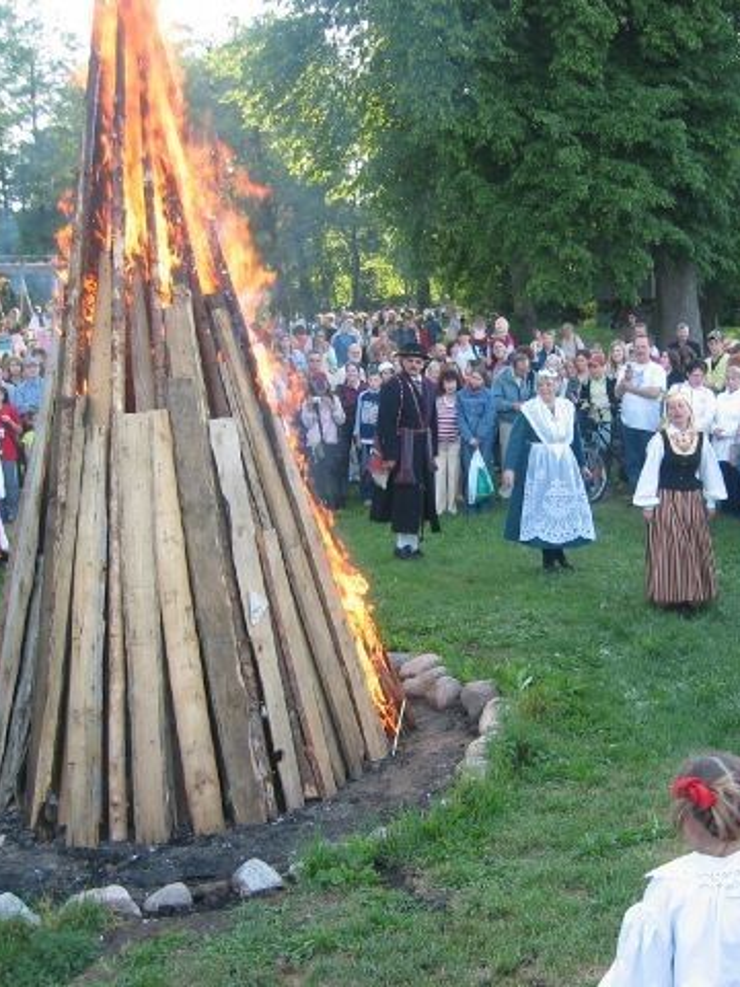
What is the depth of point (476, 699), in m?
8.516
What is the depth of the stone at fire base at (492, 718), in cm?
793.8
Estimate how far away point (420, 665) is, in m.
9.258
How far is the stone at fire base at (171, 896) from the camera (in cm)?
587.5
